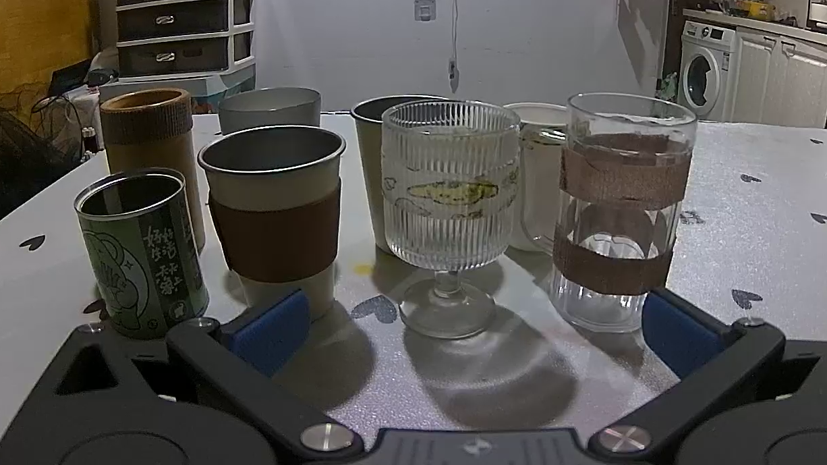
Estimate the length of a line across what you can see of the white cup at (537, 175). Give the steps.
Real size ≈ 11.0 cm
Edge pixels: (537, 102), (537, 252)
Size in the image = 252 − 102 = 150 px
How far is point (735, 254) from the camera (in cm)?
36.5
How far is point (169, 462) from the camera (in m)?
0.047
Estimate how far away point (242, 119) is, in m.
0.295
